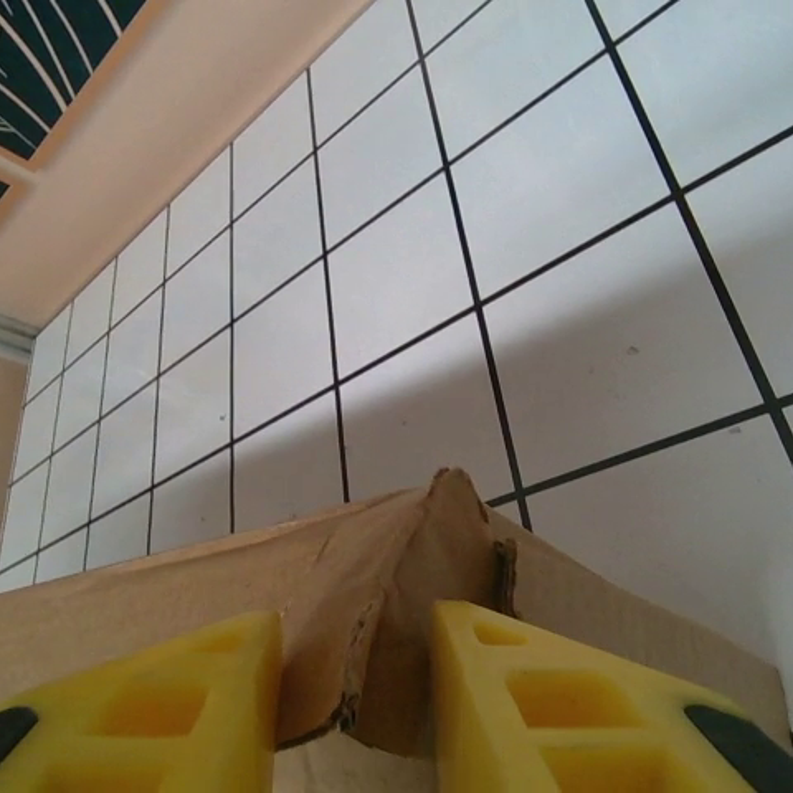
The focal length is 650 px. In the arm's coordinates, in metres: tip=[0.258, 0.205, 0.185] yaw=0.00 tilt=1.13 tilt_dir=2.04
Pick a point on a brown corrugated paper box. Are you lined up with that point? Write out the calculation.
Brown corrugated paper box: at (352, 577)
Going straight down, the gripper lands at: (357, 644)
Offset right in the image ≈ 0.003 m
Offset up in the image ≈ 0.008 m
Image right, in the arm's axes = (cos(yaw), sin(yaw)) = (cos(0.00), sin(0.00)) = (1.000, 0.000)
Image up, in the arm's axes = (-sin(yaw), cos(yaw)) = (0.000, 1.000)
Move = offset right × image right + offset up × image up = 0.003 × (1.000, 0.000) + 0.008 × (0.000, 1.000) = (0.003, 0.008) m
New position = tip + move = (0.258, 0.205) + (0.003, 0.008) = (0.261, 0.213) m
Distance to move = √(0.003² + 0.008²) = 0.009 m
Lined up (within 0.02 m)? 0.009 < 0.02, so yes
